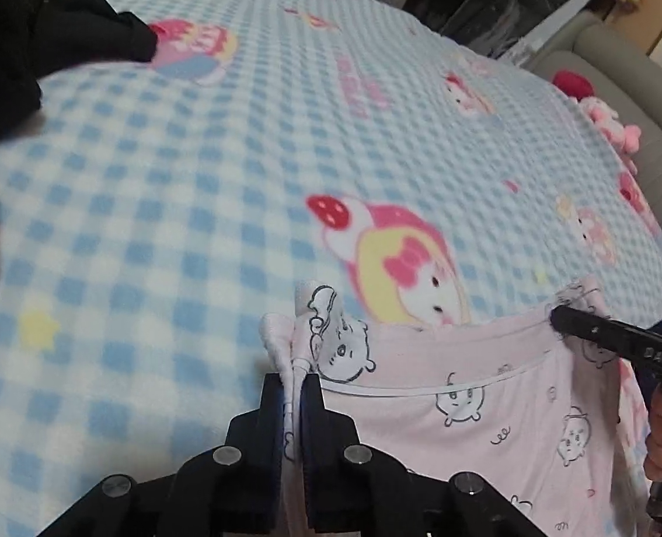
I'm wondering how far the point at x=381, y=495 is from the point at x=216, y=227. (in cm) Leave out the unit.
13.6
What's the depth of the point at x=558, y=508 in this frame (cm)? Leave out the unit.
14.8
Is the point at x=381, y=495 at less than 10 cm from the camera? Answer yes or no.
yes
